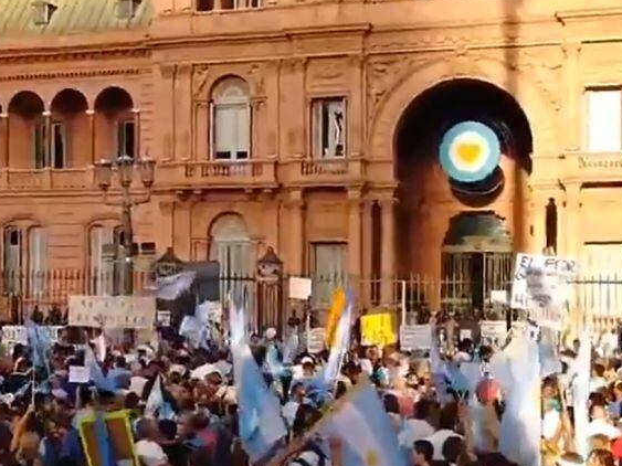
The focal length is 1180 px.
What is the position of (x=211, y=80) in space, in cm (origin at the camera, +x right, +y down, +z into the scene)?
(-327, -504, 3857)

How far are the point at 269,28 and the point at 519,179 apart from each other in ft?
31.0

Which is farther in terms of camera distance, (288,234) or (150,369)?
(288,234)

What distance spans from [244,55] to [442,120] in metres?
6.84

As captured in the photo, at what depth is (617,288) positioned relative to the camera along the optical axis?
34052 millimetres

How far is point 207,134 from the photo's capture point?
127ft

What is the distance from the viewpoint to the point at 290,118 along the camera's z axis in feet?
122

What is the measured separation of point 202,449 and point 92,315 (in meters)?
9.31

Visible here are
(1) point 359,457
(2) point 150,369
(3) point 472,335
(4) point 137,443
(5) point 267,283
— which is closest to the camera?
(1) point 359,457

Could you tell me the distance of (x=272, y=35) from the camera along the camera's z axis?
37.6 metres

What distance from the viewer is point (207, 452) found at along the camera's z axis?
1053cm

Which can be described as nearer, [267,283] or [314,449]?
[314,449]

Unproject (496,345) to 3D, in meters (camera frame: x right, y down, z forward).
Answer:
(3.77, 2.28, 24.07)

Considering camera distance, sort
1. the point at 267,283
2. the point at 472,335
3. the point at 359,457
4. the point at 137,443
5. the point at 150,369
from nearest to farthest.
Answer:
the point at 359,457 < the point at 137,443 < the point at 150,369 < the point at 472,335 < the point at 267,283

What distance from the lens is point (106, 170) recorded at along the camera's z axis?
34.6 metres

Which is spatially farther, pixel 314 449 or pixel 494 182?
pixel 494 182

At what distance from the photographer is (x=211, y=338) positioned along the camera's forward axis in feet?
86.5

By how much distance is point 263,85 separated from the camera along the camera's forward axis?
3779 centimetres

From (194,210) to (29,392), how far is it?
23.5m

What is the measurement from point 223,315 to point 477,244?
12014mm

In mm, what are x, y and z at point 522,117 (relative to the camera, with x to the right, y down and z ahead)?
(6801, -3723, 37918)

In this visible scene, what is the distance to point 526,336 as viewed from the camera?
13.0m

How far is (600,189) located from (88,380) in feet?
72.9
